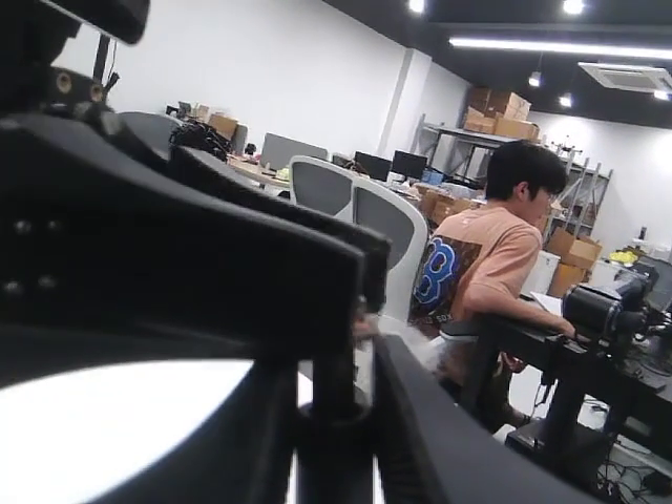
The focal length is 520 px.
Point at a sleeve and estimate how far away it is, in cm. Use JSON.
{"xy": [505, 270], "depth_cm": 152.6}
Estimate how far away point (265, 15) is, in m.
5.38
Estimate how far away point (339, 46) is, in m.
6.09
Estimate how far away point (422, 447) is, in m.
0.07
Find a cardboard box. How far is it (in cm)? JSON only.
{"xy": [580, 252], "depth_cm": 642.7}
